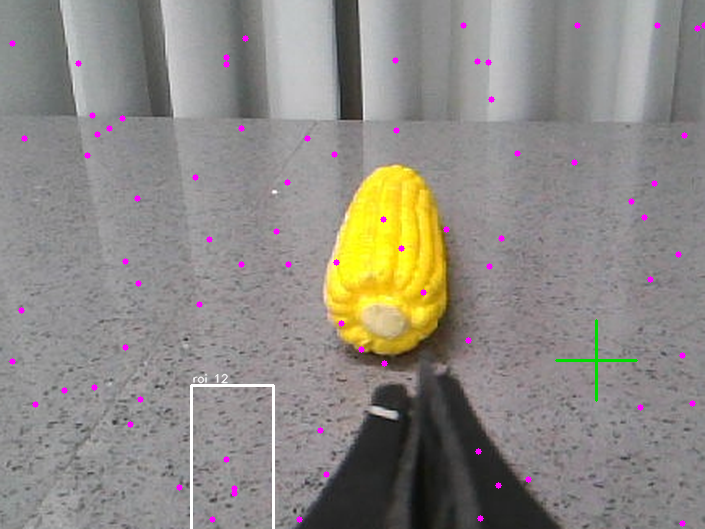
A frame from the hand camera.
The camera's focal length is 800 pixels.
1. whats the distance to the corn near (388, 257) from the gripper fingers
202 millimetres
